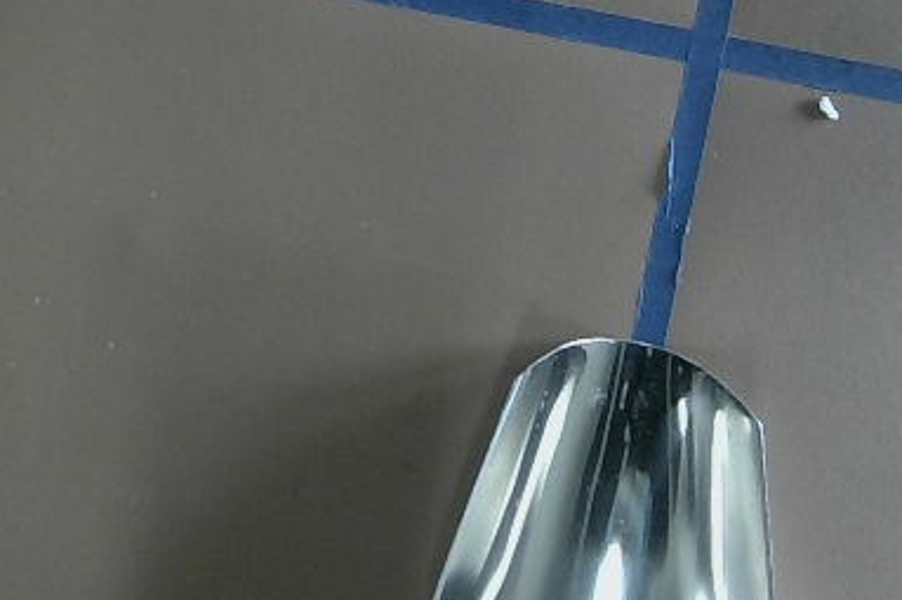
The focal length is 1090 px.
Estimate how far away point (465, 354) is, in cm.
32.1
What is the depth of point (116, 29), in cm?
32.6
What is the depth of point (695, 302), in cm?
32.1
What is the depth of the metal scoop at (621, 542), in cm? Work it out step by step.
Physical size ≈ 8.8 cm
Edges: (455, 542), (768, 542)
Size in pixels = 768 − 455 = 313 px
Depth = focal length × physical size / size in pixels = 1090 × 8.8 / 313 = 30.6 cm
